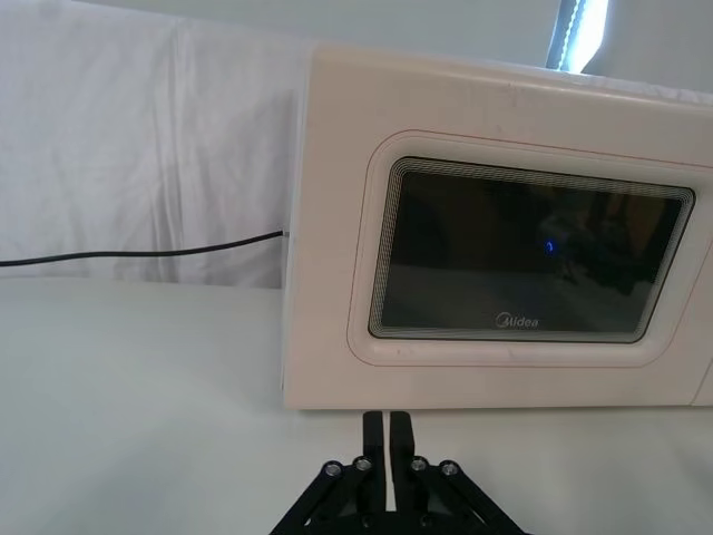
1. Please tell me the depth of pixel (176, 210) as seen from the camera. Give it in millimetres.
~563 mm
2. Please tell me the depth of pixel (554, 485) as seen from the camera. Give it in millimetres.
~294 mm
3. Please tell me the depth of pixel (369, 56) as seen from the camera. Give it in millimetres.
~238 mm
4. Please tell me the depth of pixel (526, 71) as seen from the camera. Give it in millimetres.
~260 mm
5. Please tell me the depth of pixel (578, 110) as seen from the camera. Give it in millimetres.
~265 mm
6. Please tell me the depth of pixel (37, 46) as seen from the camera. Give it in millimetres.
~483 mm
